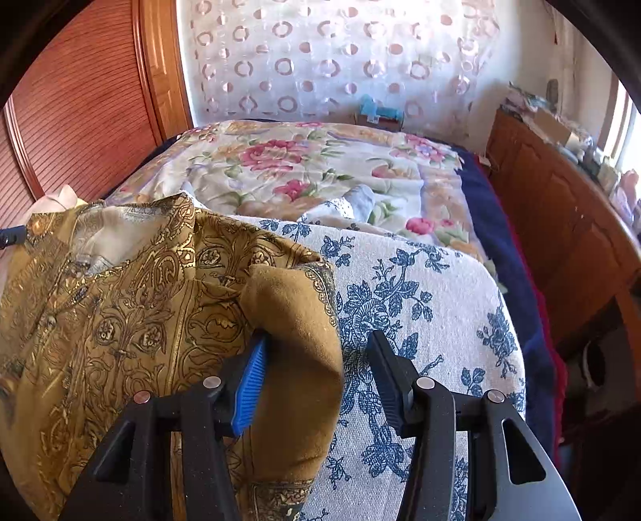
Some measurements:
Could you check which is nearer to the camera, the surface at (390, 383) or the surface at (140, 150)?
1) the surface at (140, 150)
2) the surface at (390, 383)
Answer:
2
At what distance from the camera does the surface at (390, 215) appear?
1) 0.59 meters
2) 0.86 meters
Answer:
1
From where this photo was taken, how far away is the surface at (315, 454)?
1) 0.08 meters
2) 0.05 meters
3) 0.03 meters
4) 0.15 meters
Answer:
1
